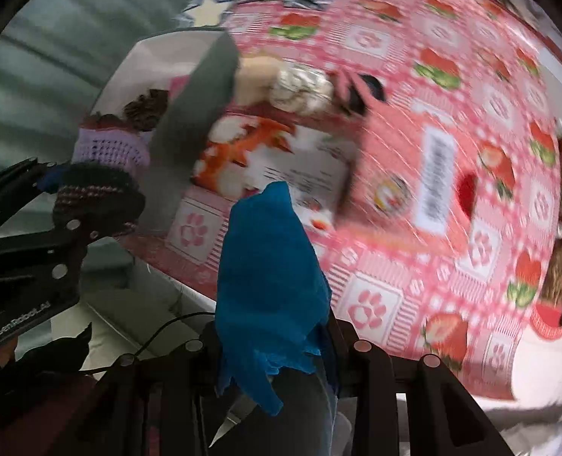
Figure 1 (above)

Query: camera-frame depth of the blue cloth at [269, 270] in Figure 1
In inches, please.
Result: 3.4
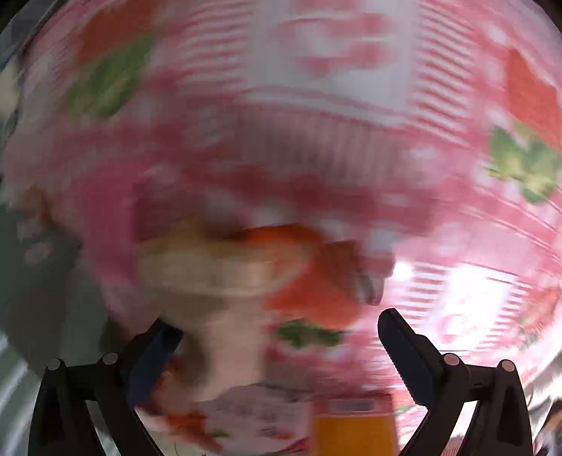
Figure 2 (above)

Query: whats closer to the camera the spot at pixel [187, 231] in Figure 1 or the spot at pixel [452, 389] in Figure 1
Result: spot at pixel [452, 389] in Figure 1
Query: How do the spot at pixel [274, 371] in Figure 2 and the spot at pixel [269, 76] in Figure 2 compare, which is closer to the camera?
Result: spot at pixel [269, 76] in Figure 2
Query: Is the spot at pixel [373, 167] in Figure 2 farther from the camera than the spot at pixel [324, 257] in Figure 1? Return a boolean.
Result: false
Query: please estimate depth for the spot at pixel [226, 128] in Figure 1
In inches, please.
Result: 9.4
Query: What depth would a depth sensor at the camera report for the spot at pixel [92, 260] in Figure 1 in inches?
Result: 27.7
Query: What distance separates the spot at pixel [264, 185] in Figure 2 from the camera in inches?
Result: 3.4
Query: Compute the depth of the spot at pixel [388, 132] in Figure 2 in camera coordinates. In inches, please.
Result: 2.7
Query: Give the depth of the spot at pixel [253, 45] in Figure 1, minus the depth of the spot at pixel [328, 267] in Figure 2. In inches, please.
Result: 9.4
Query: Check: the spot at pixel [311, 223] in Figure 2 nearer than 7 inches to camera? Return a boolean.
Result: true
